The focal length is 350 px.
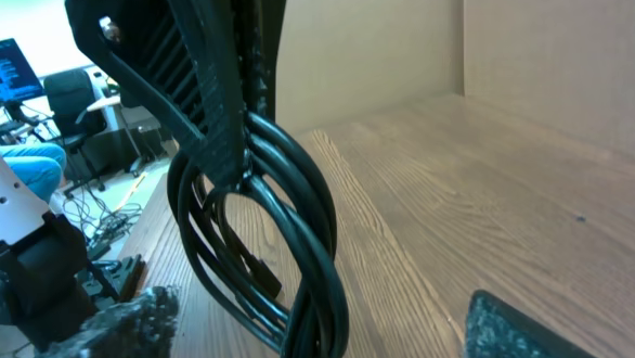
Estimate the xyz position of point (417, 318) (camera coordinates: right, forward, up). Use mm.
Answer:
(100, 347, -138)

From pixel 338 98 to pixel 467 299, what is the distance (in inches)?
26.01

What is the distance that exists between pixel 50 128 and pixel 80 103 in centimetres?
33.8

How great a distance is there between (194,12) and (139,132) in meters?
3.673

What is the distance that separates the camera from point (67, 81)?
3.075 meters

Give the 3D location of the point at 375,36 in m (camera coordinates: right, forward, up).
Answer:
(0.145, 0.866, 0.353)

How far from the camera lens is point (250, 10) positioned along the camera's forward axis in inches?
4.17

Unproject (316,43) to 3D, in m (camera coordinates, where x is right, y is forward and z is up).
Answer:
(0.000, 0.849, 0.326)

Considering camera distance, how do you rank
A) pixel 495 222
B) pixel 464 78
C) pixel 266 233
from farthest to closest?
pixel 464 78
pixel 266 233
pixel 495 222

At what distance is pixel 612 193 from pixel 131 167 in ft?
12.094

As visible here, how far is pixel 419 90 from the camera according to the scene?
946 mm

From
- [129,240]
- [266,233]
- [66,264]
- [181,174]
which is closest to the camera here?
[181,174]

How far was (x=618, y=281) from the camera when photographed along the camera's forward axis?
32.9cm

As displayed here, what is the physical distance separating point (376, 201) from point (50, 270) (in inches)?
16.21

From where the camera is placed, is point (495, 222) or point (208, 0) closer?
point (208, 0)

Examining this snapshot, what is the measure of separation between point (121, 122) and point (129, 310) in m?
3.710

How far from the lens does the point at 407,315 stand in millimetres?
354

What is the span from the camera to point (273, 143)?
0.102m

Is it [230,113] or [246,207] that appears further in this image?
[246,207]

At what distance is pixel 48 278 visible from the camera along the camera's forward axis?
1.108 feet

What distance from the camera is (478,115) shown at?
77.6cm

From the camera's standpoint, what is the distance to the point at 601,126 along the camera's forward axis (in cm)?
53.9

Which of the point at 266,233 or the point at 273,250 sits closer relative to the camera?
the point at 273,250
